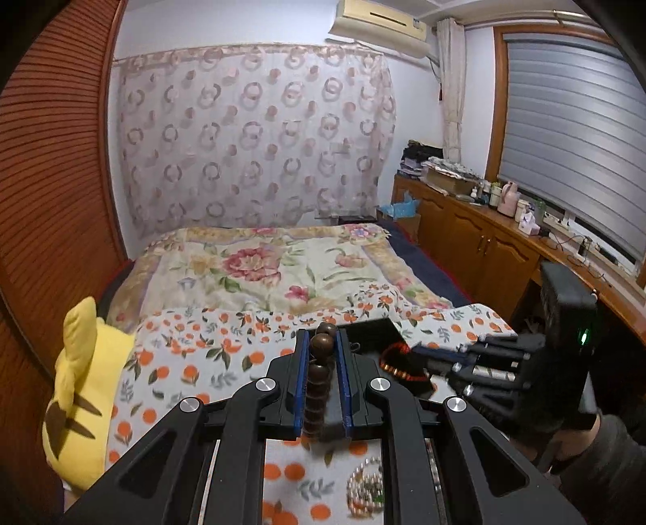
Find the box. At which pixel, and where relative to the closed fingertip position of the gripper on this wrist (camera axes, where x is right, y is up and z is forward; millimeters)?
(375, 329), offset (71, -39, 196)

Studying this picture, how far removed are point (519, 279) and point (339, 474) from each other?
1.43m

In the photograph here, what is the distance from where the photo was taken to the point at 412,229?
1.88m

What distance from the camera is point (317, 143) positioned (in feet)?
5.93

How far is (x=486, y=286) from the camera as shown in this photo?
1.34 metres

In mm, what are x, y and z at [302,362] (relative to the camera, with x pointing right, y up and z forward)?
(-8, -35, 96)

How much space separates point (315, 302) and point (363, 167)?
1.56m

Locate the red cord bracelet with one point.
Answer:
[398,363]

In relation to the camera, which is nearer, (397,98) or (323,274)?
(323,274)

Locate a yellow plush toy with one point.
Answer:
[81,383]

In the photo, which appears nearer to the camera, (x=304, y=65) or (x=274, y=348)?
(x=274, y=348)

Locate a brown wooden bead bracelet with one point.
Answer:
[320,371]

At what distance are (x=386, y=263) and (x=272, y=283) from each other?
53.1 centimetres

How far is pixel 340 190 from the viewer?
207.2 cm

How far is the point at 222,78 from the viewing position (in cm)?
130.5

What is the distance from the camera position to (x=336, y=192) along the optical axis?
2073 millimetres

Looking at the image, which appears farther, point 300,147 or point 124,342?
point 300,147

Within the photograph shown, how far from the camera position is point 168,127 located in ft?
4.48

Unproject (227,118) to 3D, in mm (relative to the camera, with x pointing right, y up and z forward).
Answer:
(-717, 1179, 1497)

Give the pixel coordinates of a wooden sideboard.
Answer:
[484,250]

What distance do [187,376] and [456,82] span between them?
2509 mm

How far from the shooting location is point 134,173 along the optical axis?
4.715 ft
